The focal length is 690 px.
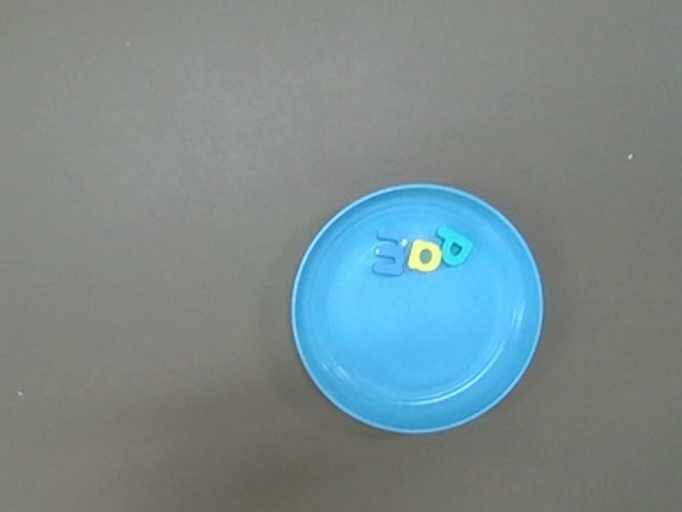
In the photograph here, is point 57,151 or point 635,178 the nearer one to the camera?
point 57,151

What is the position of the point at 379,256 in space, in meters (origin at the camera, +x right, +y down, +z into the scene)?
(0.030, 0.000, 0.559)

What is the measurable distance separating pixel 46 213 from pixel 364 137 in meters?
0.27

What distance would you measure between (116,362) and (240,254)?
5.42 inches

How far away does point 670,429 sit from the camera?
0.59m

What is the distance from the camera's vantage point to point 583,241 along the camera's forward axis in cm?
57.7

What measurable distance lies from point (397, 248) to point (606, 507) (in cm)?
28.3

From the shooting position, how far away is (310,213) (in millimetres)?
559

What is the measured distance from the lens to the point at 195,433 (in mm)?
561

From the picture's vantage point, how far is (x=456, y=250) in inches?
22.17

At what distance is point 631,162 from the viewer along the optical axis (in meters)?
0.58

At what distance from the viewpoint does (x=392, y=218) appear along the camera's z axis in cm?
55.6

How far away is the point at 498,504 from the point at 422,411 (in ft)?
0.36

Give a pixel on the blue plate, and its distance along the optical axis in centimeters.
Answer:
(415, 360), 56.7 centimeters

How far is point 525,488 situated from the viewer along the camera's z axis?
1.918 feet

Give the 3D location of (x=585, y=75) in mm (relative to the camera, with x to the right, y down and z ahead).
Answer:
(192, -142, 570)

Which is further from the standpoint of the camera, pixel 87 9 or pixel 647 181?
pixel 647 181
